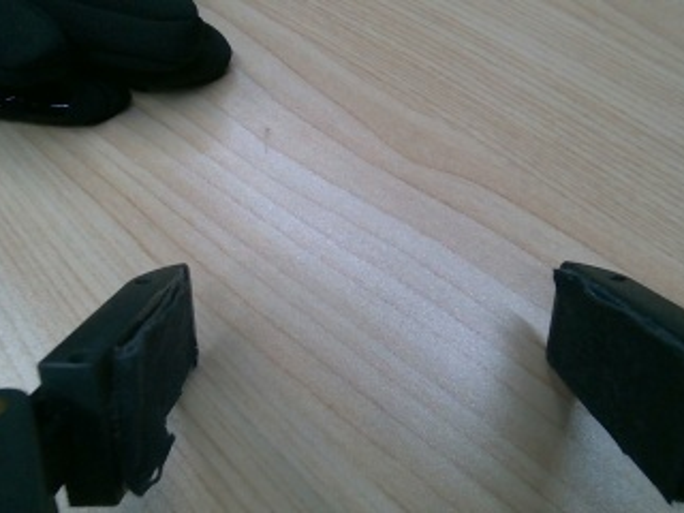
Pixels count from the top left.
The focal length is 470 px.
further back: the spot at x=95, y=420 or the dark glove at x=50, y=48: The dark glove at x=50, y=48.
